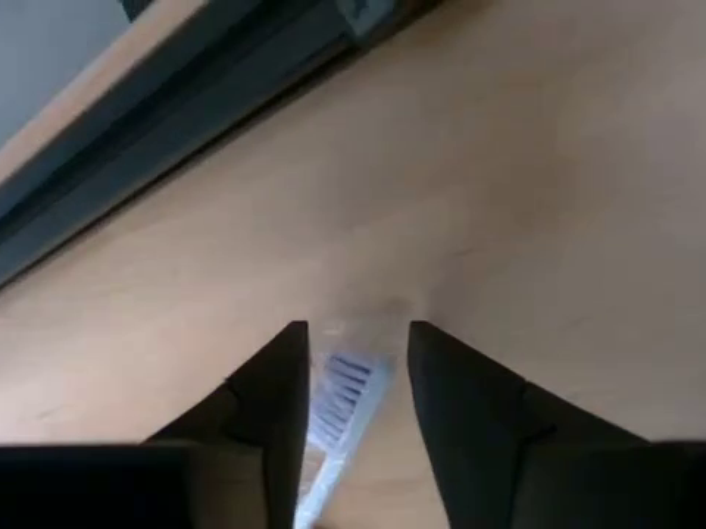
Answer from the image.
In camera coordinates, the spot at pixel (499,384) has a depth of 7.7 cm.
In camera coordinates, the spot at pixel (628,210) has a depth of 9.4 cm.
In camera coordinates, the spot at pixel (550,153) has a depth of 9.5 cm.
